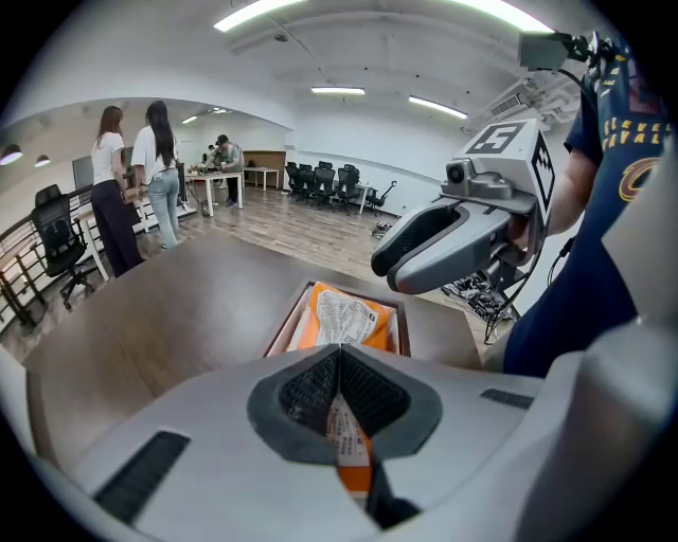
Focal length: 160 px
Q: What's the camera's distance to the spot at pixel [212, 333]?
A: 19.7 cm
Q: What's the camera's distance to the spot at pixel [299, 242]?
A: 211.6 cm
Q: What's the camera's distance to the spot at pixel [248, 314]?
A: 24.3 cm
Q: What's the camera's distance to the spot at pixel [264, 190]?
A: 481.7 cm
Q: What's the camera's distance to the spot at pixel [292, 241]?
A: 210.9 cm
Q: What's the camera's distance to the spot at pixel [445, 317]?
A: 30.5 cm
